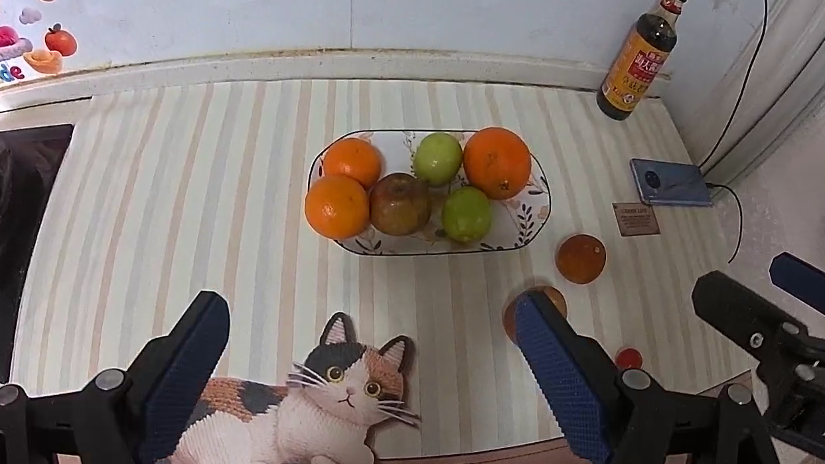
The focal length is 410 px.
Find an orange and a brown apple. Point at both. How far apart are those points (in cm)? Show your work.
Orange: at (498, 163), depth ≈ 40.6 cm
Brown apple: at (401, 205), depth ≈ 39.2 cm
Gap in the image plane ≈ 10.9 cm
Depth gap = 40.6 − 39.2 = 1.4 cm
Total distance = √(gap in the image plane² + depth gap²) = √(10.9² + 1.4²) = 11.0 cm
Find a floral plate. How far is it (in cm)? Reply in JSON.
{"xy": [520, 217], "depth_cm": 44.6}
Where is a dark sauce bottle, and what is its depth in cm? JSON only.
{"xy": [652, 37], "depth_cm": 42.0}
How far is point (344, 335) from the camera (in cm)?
38.3
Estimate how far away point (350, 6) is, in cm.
47.2
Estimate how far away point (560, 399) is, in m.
0.080
